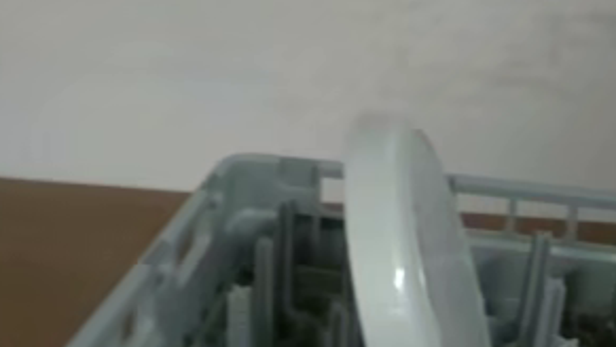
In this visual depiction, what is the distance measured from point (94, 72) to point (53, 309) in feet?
0.800

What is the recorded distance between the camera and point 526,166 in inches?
25.46

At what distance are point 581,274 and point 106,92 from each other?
17.32 inches

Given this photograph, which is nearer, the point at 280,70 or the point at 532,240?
the point at 532,240

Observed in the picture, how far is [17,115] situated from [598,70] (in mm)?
548

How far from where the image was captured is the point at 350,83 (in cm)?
63.2

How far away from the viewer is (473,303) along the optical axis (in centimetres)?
38.2

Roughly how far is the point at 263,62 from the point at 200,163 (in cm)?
12.2

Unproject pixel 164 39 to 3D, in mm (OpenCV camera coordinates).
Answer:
(-135, -126, 629)

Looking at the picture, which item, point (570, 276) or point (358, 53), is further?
point (358, 53)

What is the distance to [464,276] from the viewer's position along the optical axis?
37.8 centimetres

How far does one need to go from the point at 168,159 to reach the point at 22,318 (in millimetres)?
228

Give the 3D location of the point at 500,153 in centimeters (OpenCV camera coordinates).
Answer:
(17.6, -2.0, 64.4)

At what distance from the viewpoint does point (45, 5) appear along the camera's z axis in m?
0.625

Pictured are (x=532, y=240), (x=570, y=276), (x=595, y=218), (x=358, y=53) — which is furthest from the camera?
(x=358, y=53)

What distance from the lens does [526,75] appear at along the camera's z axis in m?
0.614

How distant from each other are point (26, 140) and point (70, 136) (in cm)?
4.9

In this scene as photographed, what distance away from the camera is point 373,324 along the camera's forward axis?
0.853 ft

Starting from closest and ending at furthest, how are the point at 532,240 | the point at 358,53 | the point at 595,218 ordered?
the point at 532,240
the point at 595,218
the point at 358,53

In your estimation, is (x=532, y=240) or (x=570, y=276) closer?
(x=532, y=240)

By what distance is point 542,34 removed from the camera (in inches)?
23.56

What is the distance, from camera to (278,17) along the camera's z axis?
613mm

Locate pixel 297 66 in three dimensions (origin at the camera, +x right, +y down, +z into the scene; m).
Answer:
(-0.011, -0.099, 0.630)
